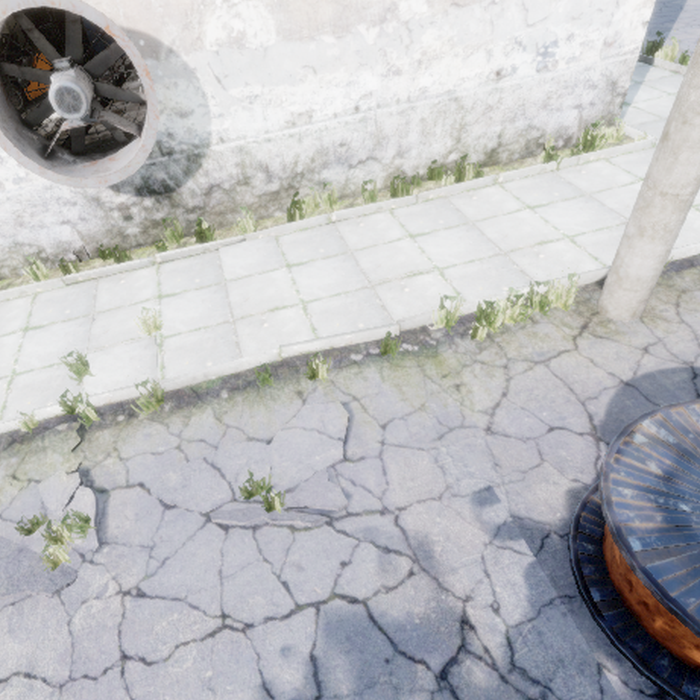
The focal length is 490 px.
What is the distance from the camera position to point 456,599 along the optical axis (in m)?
3.77

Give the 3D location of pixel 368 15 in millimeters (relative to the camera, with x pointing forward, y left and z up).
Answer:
(7420, -214, 4724)

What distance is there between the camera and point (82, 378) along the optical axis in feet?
19.4

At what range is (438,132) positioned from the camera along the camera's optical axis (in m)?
8.83

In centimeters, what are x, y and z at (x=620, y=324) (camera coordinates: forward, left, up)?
(607, -315, 27)

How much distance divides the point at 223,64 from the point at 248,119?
78 centimetres

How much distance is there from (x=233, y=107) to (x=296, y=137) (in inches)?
43.1

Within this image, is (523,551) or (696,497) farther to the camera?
(523,551)

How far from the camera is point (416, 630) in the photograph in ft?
11.8

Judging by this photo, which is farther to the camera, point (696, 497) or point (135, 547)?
point (135, 547)

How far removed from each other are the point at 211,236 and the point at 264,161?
149cm

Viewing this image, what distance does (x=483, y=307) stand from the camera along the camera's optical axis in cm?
616

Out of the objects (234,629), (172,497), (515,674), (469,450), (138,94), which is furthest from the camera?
(138,94)

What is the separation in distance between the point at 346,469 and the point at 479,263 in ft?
12.9

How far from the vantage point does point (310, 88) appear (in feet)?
25.4

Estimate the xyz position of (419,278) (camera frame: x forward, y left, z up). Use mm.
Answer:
(7058, -948, 970)

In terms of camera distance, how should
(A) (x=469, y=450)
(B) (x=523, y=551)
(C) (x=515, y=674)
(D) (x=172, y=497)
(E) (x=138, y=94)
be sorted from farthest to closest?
(E) (x=138, y=94) > (A) (x=469, y=450) > (D) (x=172, y=497) > (B) (x=523, y=551) > (C) (x=515, y=674)

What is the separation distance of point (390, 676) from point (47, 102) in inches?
327

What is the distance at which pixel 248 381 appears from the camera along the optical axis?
18.8 ft

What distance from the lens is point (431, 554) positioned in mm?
4043

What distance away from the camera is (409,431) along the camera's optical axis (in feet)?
16.5

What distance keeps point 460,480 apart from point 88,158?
7148mm

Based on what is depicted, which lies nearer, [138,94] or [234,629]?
[234,629]
